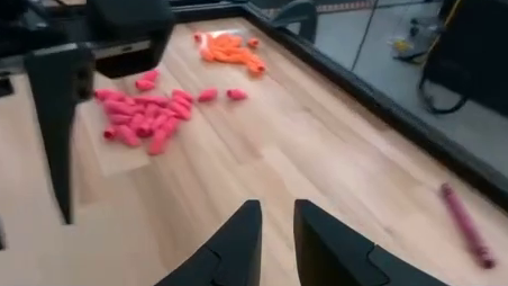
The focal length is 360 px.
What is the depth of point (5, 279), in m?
0.23
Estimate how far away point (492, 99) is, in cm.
204.7
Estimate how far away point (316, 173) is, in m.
0.33
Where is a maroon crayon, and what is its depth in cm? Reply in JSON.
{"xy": [465, 224], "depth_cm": 28.7}
